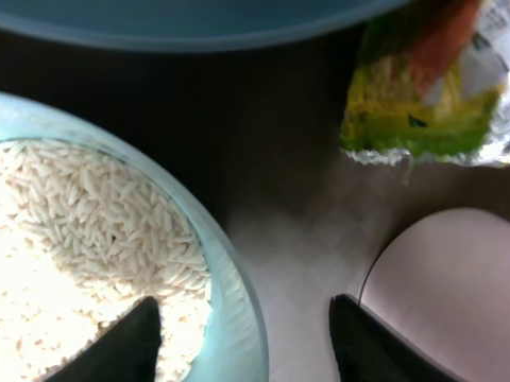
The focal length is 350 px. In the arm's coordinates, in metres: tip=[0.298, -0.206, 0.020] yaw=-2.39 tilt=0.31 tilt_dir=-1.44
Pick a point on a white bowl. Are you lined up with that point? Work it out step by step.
White bowl: at (226, 281)
Going straight down, the gripper lands at: (235, 291)
Error right in the image ~ -0.003 m
Error up in the image ~ 0.003 m
Image right, in the arm's axes = (cos(yaw), sin(yaw)) = (cos(-2.39), sin(-2.39)) = (-0.731, -0.683)
Image up, in the arm's axes = (-sin(yaw), cos(yaw)) = (0.683, -0.731)
Move = error right * image right + error up * image up = -0.003 * (-0.731, -0.683) + 0.003 * (0.683, -0.731) = (0.004, 0.000) m
Goal = tip + move = (0.298, -0.206) + (0.004, 0.000) = (0.302, -0.206) m
Length of the move = sqrt(0.004**2 + 0.000**2) = 0.004 m
Lined up (within 0.02 m)? 0.004 < 0.02, so yes
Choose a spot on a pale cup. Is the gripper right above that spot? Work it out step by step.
Pale cup: at (478, 287)
Going straight down, the gripper lands at: (235, 291)
Error right in the image ~ 0.063 m
Error up in the image ~ 0.008 m
Image right, in the arm's axes = (cos(yaw), sin(yaw)) = (cos(-2.39), sin(-2.39)) = (-0.731, -0.683)
Image up, in the arm's axes = (-sin(yaw), cos(yaw)) = (0.683, -0.731)
Move = error right * image right + error up * image up = 0.063 * (-0.731, -0.683) + 0.008 * (0.683, -0.731) = (-0.041, -0.049) m
Goal = tip + move = (0.298, -0.206) + (-0.041, -0.049) = (0.257, -0.255) m
Length of the move = sqrt((-0.041)**2 + (-0.049)**2) = 0.064 m
Lined up (within 0.02 m)? 0.064 >= 0.02, so no
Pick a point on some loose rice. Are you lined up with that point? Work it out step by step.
Loose rice: at (30, 244)
Going straight down, the gripper lands at: (235, 291)
Error right in the image ~ -0.058 m
Error up in the image ~ 0.017 m
Image right, in the arm's axes = (cos(yaw), sin(yaw)) = (cos(-2.39), sin(-2.39)) = (-0.731, -0.683)
Image up, in the arm's axes = (-sin(yaw), cos(yaw)) = (0.683, -0.731)
Move = error right * image right + error up * image up = -0.058 * (-0.731, -0.683) + 0.017 * (0.683, -0.731) = (0.054, 0.027) m
Goal = tip + move = (0.298, -0.206) + (0.054, 0.027) = (0.352, -0.179) m
Length of the move = sqrt(0.054**2 + 0.027**2) = 0.060 m
Lined up (within 0.02 m)? 0.060 >= 0.02, so no
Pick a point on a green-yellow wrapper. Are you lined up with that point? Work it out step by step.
Green-yellow wrapper: at (435, 96)
Going straight down, the gripper lands at: (235, 291)
Error right in the image ~ 0.033 m
Error up in the image ~ 0.057 m
Image right, in the arm's axes = (cos(yaw), sin(yaw)) = (cos(-2.39), sin(-2.39)) = (-0.731, -0.683)
Image up, in the arm's axes = (-sin(yaw), cos(yaw)) = (0.683, -0.731)
Move = error right * image right + error up * image up = 0.033 * (-0.731, -0.683) + 0.057 * (0.683, -0.731) = (0.015, -0.064) m
Goal = tip + move = (0.298, -0.206) + (0.015, -0.064) = (0.313, -0.270) m
Length of the move = sqrt(0.015**2 + (-0.064)**2) = 0.066 m
Lined up (within 0.02 m)? 0.066 >= 0.02, so no
